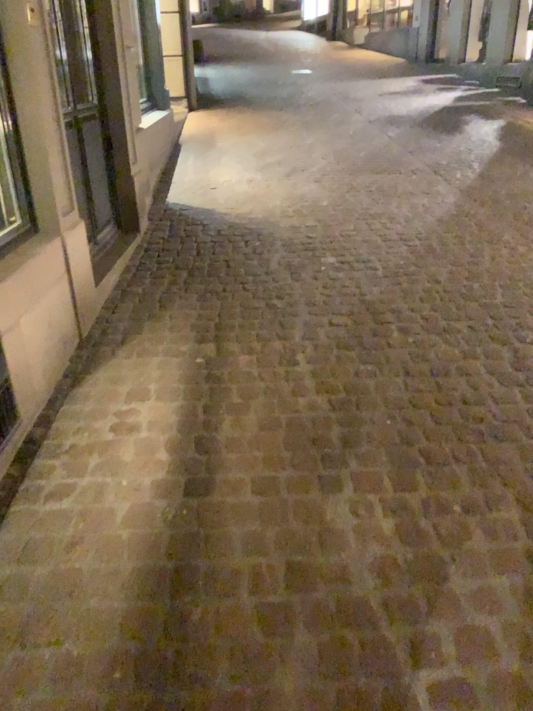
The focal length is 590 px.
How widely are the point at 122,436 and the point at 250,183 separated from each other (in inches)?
127

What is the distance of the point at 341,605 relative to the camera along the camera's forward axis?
4.72 ft

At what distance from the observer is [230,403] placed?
7.18 ft

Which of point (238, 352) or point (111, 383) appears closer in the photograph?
point (111, 383)

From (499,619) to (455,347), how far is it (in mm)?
1305

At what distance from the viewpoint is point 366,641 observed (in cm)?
136

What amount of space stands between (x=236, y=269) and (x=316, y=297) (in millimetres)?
565

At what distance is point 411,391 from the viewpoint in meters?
2.23

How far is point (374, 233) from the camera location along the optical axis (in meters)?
3.80

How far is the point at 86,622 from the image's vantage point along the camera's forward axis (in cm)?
140

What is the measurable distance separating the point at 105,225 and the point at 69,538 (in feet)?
7.01

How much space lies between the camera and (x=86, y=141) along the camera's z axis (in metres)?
3.21

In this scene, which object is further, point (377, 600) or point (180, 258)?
point (180, 258)

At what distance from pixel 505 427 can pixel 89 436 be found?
4.70 feet

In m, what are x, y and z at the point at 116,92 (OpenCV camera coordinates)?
(-0.86, -1.48, 3.39)

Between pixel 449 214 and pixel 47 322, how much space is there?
9.83ft

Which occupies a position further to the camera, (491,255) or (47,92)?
(491,255)

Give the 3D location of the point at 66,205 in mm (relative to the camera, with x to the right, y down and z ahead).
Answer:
(-817, -584, 2412)

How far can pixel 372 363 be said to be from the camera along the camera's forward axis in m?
2.41

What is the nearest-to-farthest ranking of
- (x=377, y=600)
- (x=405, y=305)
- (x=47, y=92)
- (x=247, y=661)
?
(x=247, y=661) → (x=377, y=600) → (x=47, y=92) → (x=405, y=305)

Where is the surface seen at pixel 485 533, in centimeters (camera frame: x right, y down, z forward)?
(62, 52, 164)

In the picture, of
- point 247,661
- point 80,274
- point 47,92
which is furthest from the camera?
point 80,274

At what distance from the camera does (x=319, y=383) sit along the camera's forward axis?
229 centimetres
